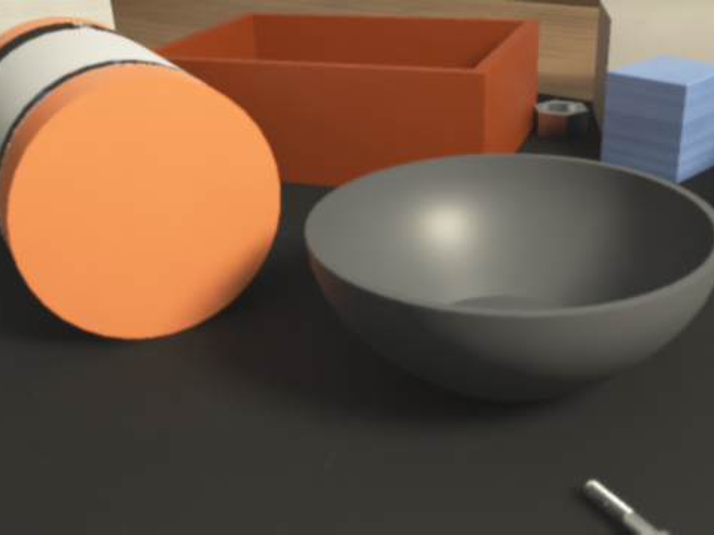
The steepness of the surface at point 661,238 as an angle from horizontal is 66 degrees.
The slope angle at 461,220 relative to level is 57 degrees.
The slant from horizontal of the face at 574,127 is 90 degrees.
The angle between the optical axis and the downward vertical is 65 degrees.
